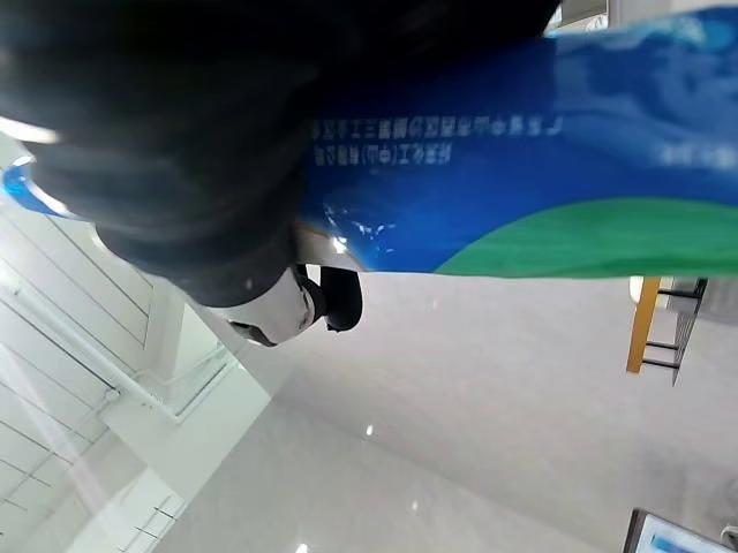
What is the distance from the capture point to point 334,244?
108 millimetres

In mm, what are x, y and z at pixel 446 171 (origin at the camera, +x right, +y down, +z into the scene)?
(23, -30, 88)

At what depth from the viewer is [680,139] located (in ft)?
0.24

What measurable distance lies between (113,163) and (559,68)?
80mm

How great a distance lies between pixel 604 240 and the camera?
0.08 metres

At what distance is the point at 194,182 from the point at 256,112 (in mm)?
17

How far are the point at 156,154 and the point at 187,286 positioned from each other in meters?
0.04

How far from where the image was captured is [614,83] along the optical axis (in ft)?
0.21

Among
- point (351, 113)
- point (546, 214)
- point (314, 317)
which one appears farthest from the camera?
point (314, 317)

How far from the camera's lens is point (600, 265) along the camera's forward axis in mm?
75

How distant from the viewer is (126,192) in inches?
2.62

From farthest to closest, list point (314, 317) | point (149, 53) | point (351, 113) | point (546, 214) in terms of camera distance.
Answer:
point (314, 317)
point (351, 113)
point (546, 214)
point (149, 53)

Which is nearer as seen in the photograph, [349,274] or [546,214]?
[546,214]

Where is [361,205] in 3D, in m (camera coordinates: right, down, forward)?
(0.003, -0.028, 0.113)

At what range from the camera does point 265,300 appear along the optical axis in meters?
0.11

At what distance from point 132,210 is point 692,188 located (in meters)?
0.12

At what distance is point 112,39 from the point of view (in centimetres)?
4.7

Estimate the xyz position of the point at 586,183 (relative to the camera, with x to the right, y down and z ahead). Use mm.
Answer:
(48, -23, 75)

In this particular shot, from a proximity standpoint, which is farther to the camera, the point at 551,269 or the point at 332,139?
the point at 332,139

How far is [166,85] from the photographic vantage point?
53mm

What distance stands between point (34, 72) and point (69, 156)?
1.5 centimetres

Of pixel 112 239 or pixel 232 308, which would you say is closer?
pixel 112 239

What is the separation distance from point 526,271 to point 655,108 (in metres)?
0.04
